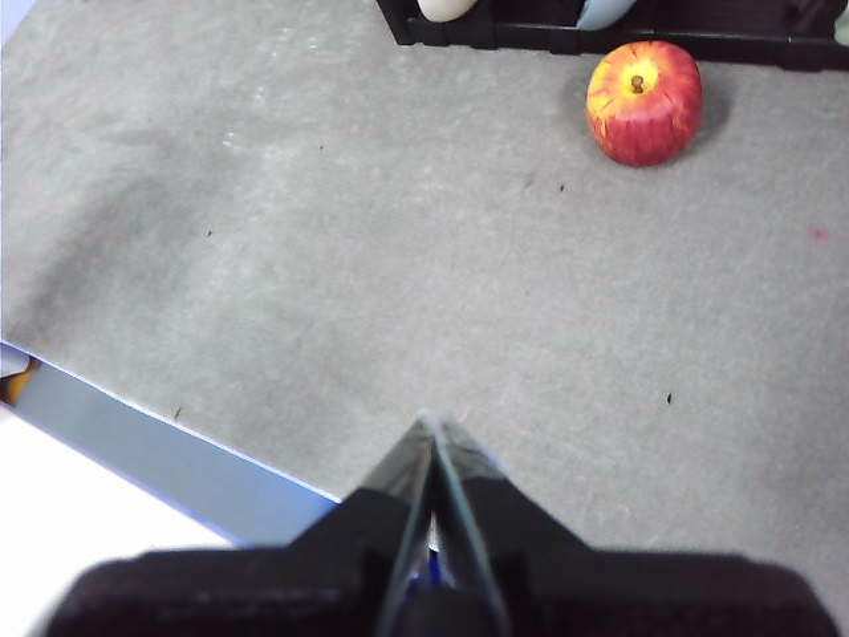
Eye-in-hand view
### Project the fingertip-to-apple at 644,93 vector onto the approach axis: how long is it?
26.8 centimeters.

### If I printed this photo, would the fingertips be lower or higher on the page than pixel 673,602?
Higher.

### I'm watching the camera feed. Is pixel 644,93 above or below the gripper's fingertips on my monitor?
Above.

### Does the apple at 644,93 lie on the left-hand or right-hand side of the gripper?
Right.

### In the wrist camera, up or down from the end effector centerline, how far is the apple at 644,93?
6.7 centimeters up.

